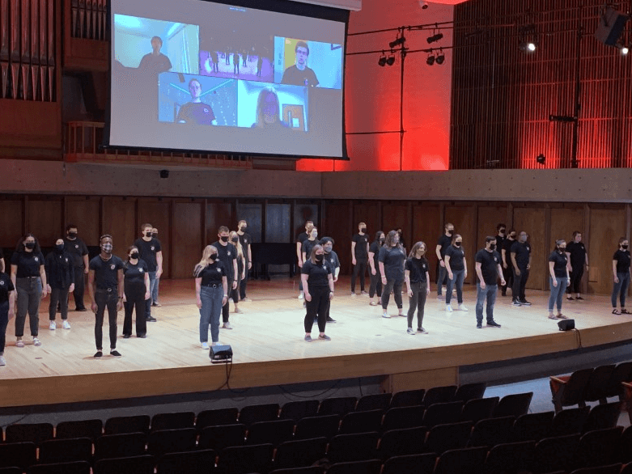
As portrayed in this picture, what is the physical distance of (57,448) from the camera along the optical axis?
20.3ft

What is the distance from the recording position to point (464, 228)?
20311mm

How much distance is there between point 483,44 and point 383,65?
2.56 metres

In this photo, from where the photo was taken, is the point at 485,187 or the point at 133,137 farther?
the point at 485,187

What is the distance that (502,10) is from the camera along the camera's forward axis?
66.3 ft

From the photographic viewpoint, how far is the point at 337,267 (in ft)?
39.3

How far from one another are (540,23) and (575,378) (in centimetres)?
1272

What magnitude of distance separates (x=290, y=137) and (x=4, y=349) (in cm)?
855

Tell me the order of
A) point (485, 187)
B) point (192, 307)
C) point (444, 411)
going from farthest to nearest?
point (485, 187) > point (192, 307) > point (444, 411)

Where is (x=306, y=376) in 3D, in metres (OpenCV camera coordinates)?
(-0.12, 1.77, 10.13)

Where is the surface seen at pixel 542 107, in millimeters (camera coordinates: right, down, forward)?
(5520, -3141, 19644)

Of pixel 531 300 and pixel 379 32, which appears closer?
pixel 531 300

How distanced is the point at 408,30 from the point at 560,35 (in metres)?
3.76

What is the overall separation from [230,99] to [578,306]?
26.2 ft

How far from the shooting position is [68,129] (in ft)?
58.5

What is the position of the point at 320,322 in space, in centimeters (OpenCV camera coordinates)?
(6, 122, 1146)

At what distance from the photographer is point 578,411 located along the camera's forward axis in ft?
24.4

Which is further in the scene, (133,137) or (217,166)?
(217,166)

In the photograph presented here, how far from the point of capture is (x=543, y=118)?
1962 centimetres

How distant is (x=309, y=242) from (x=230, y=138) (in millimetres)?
3430

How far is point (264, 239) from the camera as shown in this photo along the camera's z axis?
21.8 metres

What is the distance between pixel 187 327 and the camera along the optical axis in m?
12.5

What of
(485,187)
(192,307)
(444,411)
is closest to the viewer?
(444,411)
